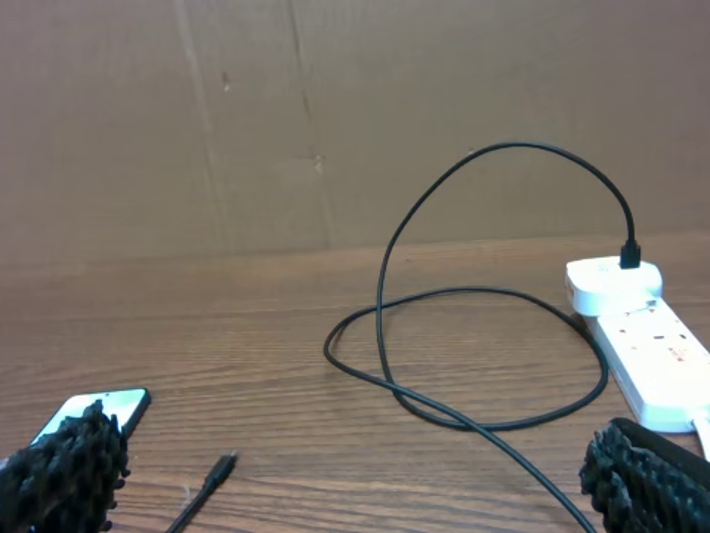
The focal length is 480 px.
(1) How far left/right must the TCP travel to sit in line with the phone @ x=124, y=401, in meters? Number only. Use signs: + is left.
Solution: 0.204
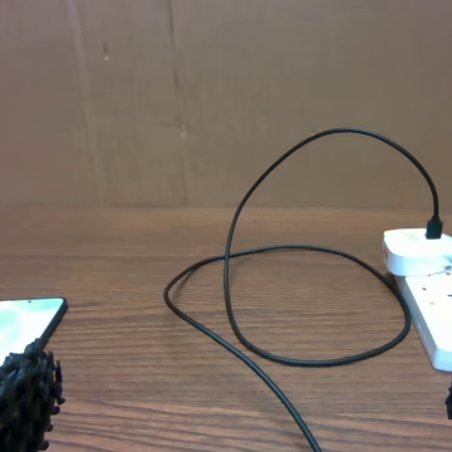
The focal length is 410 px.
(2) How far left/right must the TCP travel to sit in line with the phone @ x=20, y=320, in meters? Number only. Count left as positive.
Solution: 0.234
